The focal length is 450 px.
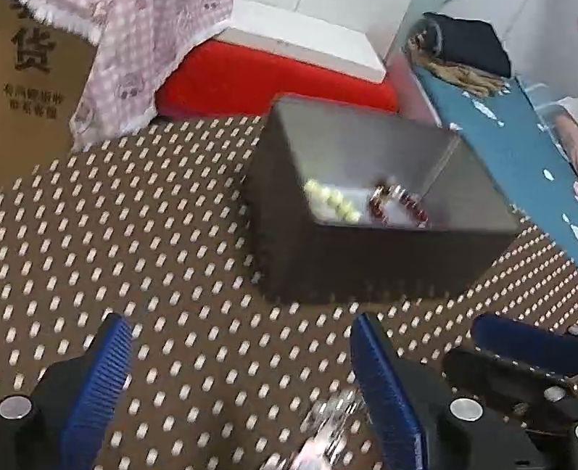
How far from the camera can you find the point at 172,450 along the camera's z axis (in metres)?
0.170

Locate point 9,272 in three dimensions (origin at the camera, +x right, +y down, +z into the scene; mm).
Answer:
(-138, 21, 193)

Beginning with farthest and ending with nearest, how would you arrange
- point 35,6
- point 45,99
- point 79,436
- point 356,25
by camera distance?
1. point 356,25
2. point 45,99
3. point 35,6
4. point 79,436

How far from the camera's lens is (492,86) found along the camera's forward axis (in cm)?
136.6

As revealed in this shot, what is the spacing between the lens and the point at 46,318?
0.610 ft

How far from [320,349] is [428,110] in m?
1.162

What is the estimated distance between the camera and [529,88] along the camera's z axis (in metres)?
1.593

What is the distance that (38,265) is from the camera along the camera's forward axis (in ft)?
0.660

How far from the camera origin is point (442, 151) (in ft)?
1.004

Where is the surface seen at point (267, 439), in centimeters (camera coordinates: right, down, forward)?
(-0.8, 9.2, 18.8)

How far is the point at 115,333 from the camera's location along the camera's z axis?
0.106 meters

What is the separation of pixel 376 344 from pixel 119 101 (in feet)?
2.422

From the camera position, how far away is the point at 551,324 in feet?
0.998

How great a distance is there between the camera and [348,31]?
58.35 inches

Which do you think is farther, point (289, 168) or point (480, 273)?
point (480, 273)

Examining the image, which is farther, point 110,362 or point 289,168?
point 289,168

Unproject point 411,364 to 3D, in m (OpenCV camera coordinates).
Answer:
(0.028, 0.030, 0.097)

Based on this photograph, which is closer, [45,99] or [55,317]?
[55,317]

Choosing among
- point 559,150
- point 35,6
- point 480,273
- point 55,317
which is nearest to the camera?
point 55,317

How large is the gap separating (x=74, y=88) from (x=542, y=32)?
5.582 ft

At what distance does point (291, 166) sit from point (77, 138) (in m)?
0.685

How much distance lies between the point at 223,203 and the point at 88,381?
196 millimetres

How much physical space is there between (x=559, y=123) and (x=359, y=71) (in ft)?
2.585
